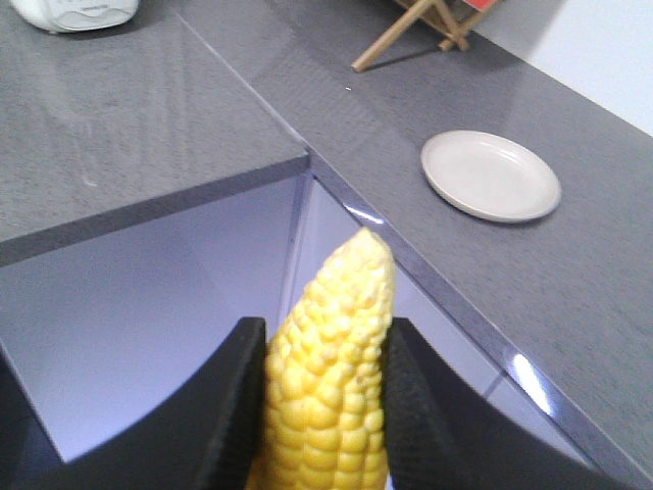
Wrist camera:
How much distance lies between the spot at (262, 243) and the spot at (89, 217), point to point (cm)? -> 32.3 centimeters
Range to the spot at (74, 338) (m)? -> 0.757 meters
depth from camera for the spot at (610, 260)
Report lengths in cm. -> 68.2 centimeters
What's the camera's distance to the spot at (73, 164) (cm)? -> 66.7 centimeters
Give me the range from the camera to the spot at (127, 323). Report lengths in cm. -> 80.6 centimeters
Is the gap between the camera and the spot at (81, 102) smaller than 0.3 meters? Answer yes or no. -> No
